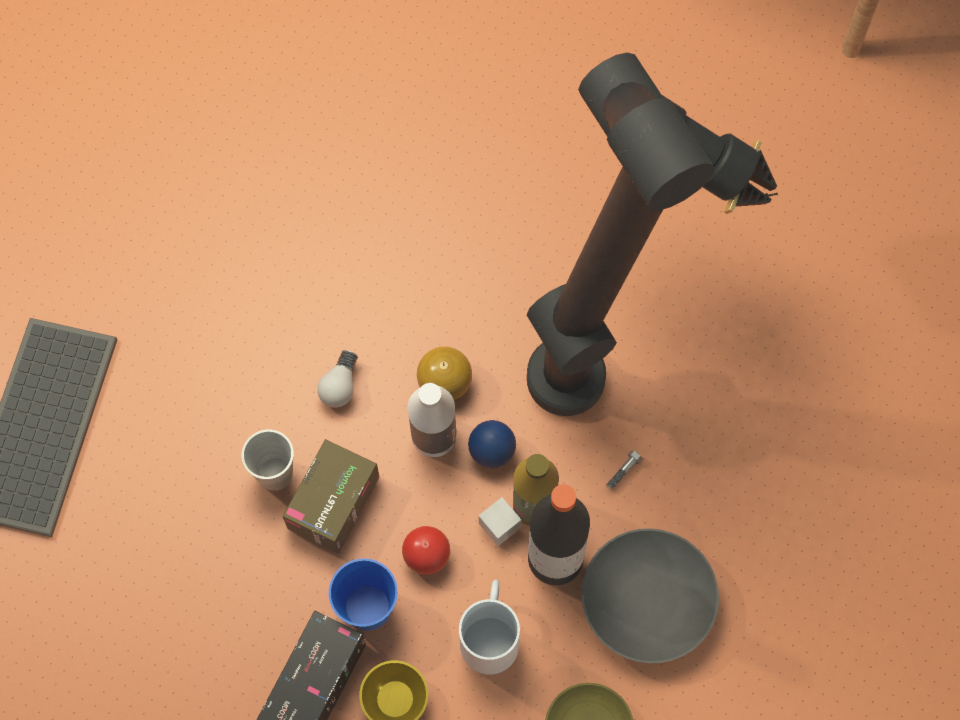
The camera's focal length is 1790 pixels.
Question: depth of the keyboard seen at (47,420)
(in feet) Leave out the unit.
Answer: 8.2

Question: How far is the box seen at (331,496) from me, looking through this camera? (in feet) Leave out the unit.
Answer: 7.9

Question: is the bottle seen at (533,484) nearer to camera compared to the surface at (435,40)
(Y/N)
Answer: Y.

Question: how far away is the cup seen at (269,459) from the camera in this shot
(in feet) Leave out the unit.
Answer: 8.2

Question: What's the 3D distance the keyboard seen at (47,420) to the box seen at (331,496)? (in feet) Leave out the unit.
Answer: 1.4

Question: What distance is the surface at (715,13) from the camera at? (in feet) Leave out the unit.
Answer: 9.0

